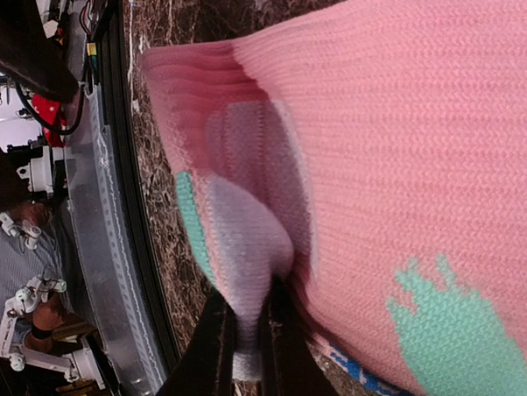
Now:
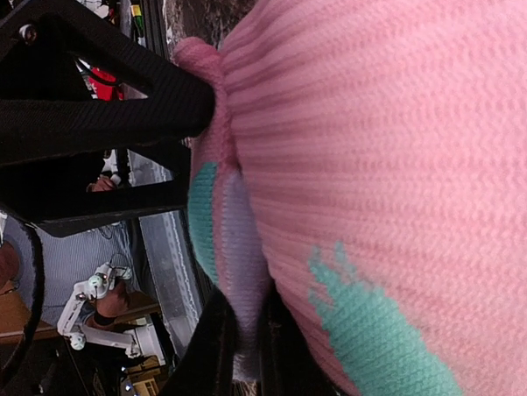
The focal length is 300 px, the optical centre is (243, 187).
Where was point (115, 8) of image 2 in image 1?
[64, 28]
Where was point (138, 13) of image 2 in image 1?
[94, 52]
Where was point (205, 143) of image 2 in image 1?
moved
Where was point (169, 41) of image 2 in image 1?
[135, 116]
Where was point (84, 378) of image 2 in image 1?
out of view
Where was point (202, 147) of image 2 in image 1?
moved
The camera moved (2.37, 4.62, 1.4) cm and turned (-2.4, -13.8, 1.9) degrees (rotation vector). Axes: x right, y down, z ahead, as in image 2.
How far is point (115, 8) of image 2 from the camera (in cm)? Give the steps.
In image 1: (64, 28)
Lens distortion: too large to triangulate
Depth by eye: about 53.3 cm
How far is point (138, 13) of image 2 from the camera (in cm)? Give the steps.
In image 1: (94, 52)
Lens distortion: too large to triangulate
Depth by eye: about 30.1 cm
